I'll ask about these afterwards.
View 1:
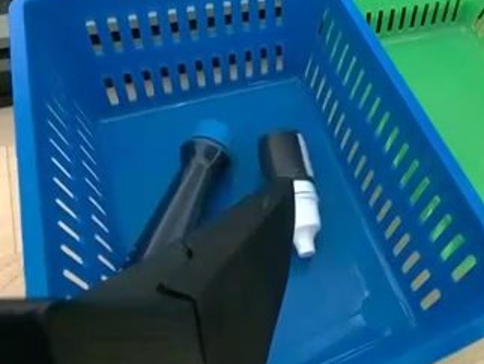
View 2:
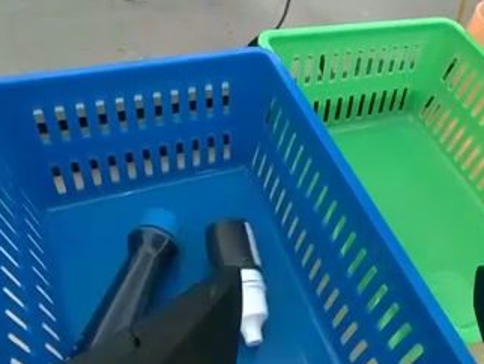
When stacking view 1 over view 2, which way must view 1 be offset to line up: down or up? down
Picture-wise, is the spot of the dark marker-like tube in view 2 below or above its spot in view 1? below
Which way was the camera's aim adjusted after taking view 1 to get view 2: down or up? up
